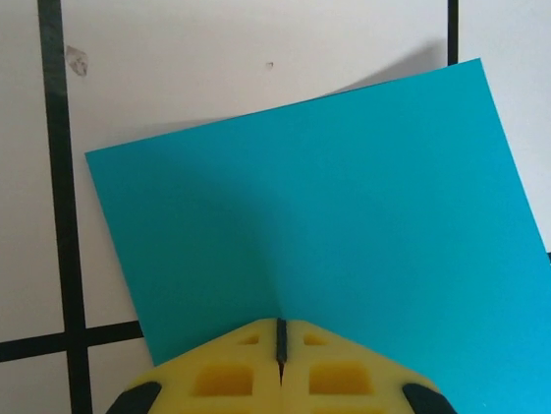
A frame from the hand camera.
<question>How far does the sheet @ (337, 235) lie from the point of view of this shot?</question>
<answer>96 millimetres</answer>
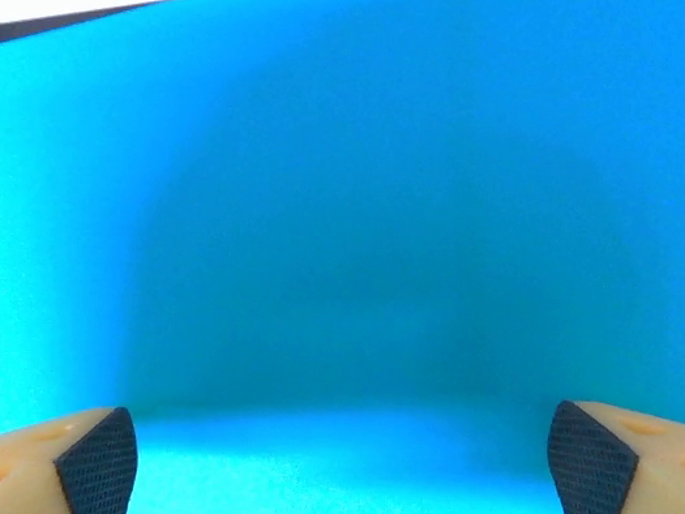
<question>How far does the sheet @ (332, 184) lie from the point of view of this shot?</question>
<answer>96 millimetres</answer>
